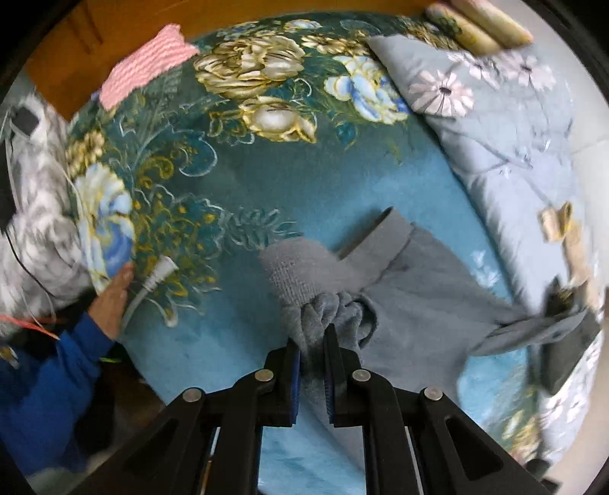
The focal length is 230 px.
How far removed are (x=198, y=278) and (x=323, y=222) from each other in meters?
0.162

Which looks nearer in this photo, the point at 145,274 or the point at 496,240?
the point at 145,274

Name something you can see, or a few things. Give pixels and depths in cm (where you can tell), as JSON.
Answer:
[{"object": "grey garment", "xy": [415, 301], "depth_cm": 24.8}, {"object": "pale blue quilt", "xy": [506, 126]}, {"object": "teal floral blanket", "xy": [244, 183], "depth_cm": 26.4}, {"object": "blue sleeve", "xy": [50, 385]}, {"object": "ribbed cuff", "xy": [293, 267]}, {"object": "white cable plug", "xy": [160, 272]}]

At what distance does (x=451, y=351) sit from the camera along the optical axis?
0.258m

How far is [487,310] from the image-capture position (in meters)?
0.273

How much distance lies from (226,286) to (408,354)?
22.4cm

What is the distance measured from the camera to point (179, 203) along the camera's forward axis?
249 mm

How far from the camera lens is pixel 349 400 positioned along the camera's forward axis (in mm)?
72

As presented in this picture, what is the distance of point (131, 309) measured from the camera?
23.2cm

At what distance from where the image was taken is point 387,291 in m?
0.242

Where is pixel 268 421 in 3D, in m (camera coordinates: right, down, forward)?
(-0.013, 0.054, 0.067)

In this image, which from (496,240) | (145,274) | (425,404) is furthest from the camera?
(496,240)

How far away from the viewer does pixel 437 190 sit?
1.028 ft

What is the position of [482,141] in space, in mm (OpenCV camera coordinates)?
(317, -224, 289)

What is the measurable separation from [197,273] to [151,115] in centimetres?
26.0

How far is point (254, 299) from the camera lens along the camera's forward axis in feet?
0.843

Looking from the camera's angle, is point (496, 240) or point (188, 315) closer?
point (188, 315)

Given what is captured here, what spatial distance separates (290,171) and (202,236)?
13.2 centimetres
